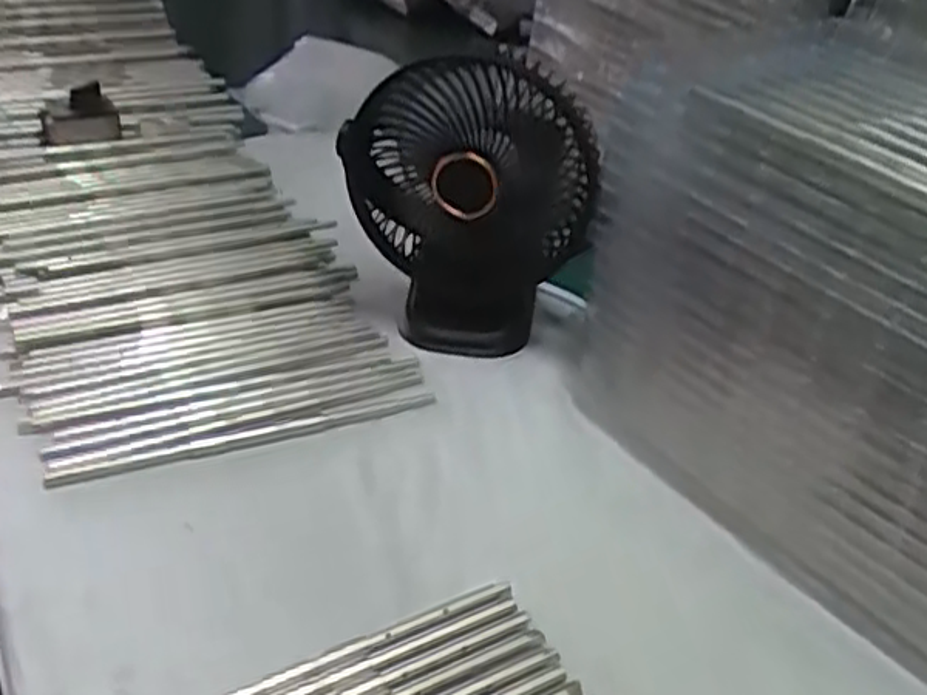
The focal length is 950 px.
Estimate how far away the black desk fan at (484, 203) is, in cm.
57.7
